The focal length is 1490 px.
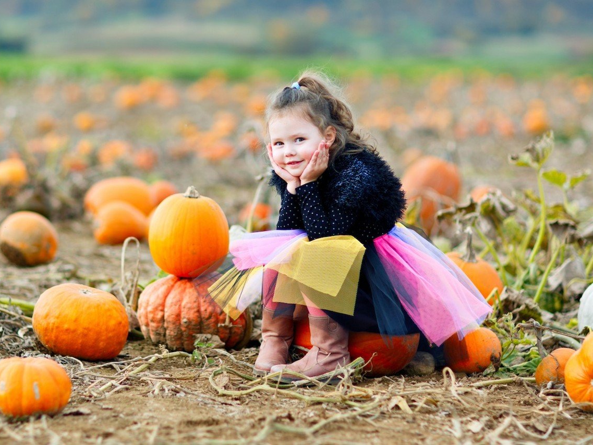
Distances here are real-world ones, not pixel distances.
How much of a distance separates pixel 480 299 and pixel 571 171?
11.3m

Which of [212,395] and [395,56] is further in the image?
[395,56]

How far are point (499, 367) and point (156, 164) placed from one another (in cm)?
1142

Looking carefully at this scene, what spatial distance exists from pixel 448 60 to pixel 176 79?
21.0 metres

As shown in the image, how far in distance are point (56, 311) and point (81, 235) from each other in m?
5.87

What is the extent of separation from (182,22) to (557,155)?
6122 cm

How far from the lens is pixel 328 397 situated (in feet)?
17.7

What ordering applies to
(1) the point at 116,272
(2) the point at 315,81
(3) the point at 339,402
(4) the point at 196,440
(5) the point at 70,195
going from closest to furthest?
1. (4) the point at 196,440
2. (3) the point at 339,402
3. (2) the point at 315,81
4. (1) the point at 116,272
5. (5) the point at 70,195

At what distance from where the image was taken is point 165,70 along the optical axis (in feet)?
137

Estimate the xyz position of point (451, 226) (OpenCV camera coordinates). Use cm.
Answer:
(114, 3, 1091)

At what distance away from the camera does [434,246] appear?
670 centimetres

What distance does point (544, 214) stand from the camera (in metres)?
8.00

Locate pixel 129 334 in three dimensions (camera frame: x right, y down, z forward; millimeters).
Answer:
(-818, 547, 7304)

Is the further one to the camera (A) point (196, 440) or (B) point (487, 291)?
(B) point (487, 291)

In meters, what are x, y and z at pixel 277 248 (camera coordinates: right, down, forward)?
(-0.08, 0.10, 6.03)

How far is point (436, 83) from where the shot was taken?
36.0 m

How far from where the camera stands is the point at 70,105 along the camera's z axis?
28608 mm

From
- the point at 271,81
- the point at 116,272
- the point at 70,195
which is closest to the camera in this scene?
the point at 116,272

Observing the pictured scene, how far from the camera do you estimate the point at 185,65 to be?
46731 mm

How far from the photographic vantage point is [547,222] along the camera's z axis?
8128 mm

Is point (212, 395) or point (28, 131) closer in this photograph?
point (212, 395)

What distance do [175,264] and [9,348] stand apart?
0.86 meters

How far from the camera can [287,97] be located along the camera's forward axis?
6.10 meters
